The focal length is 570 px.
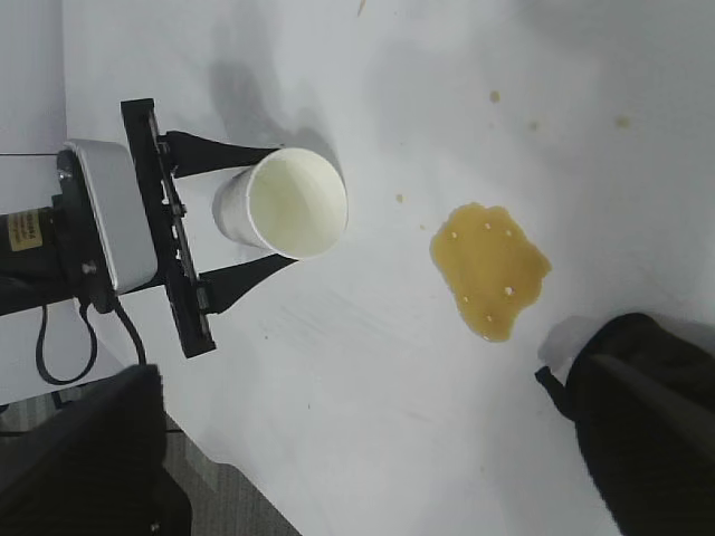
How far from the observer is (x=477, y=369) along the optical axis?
0.317m

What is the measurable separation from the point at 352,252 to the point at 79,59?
46.7 centimetres

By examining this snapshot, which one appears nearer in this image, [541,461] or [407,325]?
[541,461]

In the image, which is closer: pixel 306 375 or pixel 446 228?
pixel 446 228

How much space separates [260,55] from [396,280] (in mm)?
199

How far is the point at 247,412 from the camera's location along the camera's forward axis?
0.496 m

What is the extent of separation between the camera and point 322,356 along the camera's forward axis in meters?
0.412

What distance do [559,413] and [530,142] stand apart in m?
0.135

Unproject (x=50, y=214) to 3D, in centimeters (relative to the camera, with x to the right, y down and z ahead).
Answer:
(-15.4, -2.0, 28.7)

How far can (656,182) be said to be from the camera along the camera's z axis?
24.1 cm

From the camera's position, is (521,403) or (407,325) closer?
(521,403)

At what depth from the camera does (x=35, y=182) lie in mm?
751

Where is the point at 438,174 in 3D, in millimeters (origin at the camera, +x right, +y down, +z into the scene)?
(43, -45, 320)

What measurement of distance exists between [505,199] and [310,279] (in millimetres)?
169

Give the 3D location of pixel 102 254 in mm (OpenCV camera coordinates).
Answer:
(-124, 0, 275)

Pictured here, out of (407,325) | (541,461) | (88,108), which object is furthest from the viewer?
(88,108)

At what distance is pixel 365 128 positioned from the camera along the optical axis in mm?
354

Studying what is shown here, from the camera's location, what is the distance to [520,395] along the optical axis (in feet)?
0.987

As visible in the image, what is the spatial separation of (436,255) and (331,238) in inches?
2.80

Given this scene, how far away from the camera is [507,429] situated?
308mm

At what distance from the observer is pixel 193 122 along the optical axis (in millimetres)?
495

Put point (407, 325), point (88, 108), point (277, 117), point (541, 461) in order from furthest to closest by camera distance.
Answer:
1. point (88, 108)
2. point (277, 117)
3. point (407, 325)
4. point (541, 461)

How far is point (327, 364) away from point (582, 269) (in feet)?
0.664
